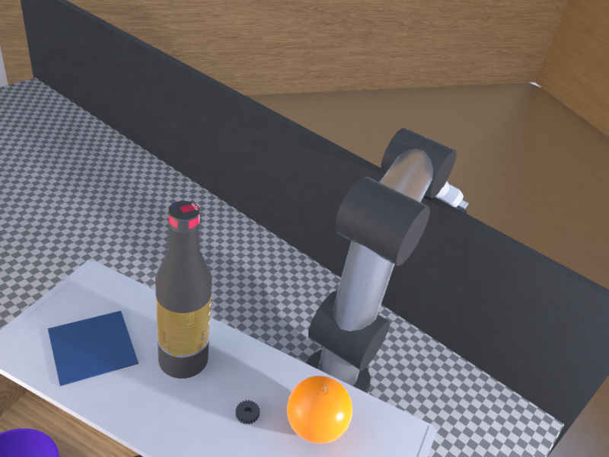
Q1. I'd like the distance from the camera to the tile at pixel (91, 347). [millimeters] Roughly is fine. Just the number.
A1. 710

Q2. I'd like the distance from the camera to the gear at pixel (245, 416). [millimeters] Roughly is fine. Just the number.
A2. 660

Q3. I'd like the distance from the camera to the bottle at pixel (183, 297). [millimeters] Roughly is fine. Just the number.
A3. 610

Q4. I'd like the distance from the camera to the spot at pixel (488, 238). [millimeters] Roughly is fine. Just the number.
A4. 1048

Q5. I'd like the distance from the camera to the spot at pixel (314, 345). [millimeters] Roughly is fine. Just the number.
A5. 1185

